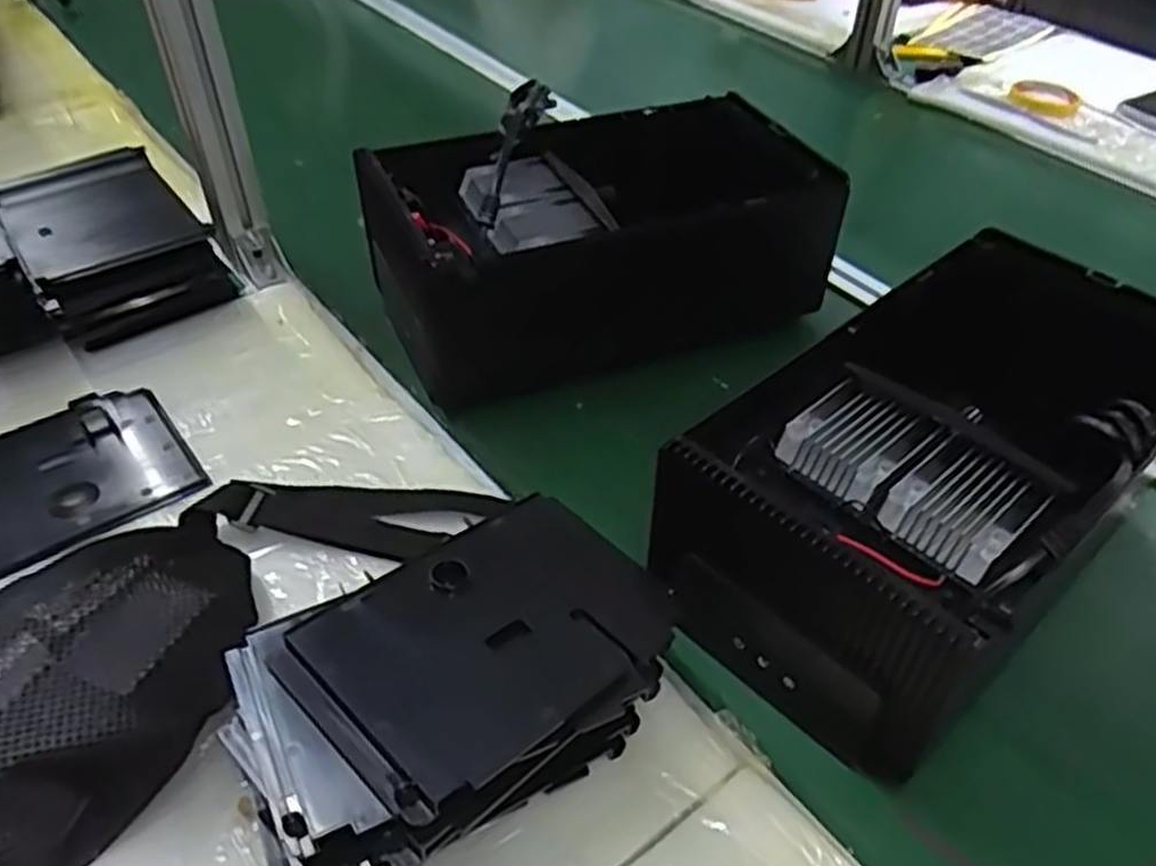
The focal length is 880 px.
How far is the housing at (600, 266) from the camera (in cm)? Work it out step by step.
Opposite edges: (381, 297), (847, 177)
Actual span: about 40.3 cm
Apparent span = sqrt((847 - 381)^2 + (297 - 177)^2) = 481 px
Distance from the camera = focal length * actual span / apparent span = 880 * 40.3 / 481 = 73.7 cm
